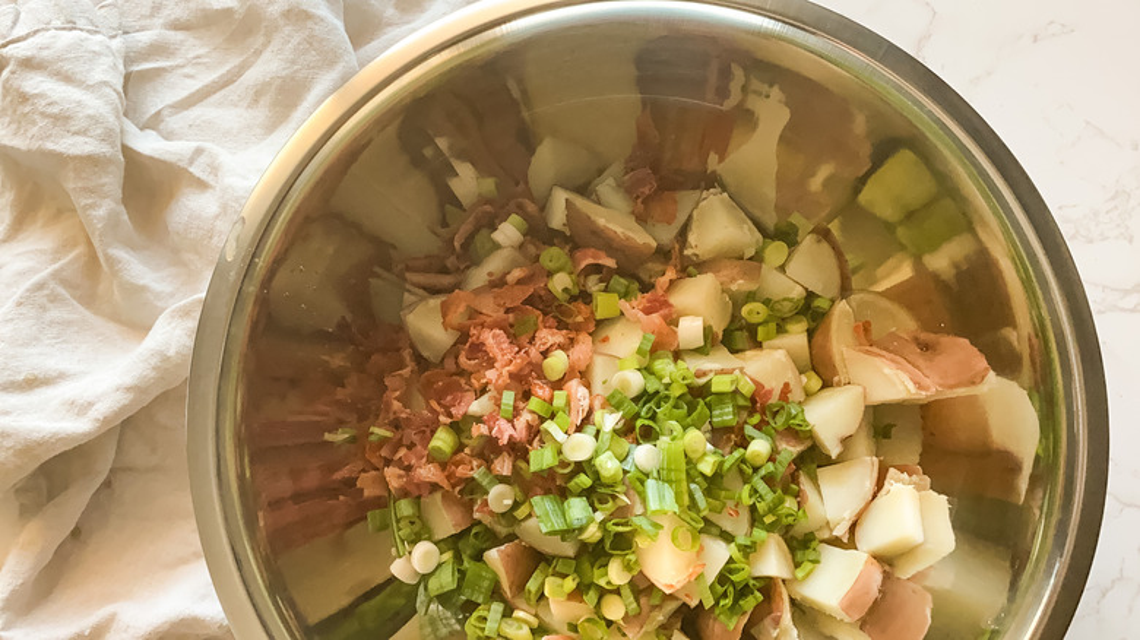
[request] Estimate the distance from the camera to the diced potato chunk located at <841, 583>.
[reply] 14.3 inches
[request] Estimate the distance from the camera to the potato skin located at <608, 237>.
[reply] 15.6 inches
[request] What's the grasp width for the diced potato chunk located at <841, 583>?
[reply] 0.9 inches
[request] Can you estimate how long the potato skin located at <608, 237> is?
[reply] 1.2 inches
